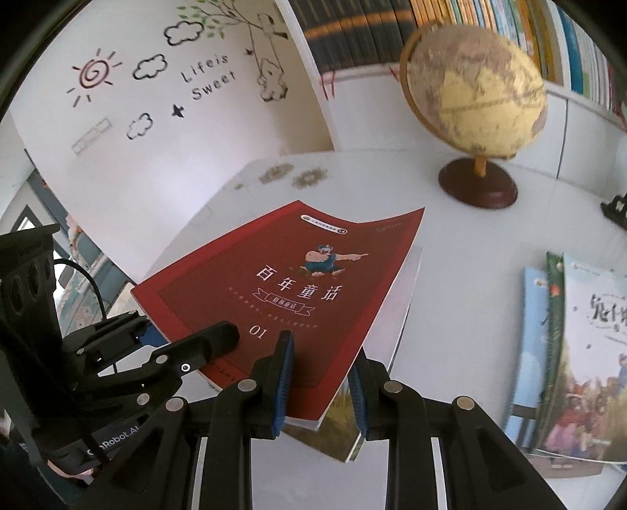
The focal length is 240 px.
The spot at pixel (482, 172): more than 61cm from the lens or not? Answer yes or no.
No.

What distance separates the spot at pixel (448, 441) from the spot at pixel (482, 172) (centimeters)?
37.6cm

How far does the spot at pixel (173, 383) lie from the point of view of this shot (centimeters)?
It's roughly 9.4cm from the lens.

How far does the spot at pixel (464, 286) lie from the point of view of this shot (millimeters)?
221mm from the camera.

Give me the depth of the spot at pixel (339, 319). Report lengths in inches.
Its depth is about 5.7in.

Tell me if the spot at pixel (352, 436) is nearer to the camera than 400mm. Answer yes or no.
Yes.

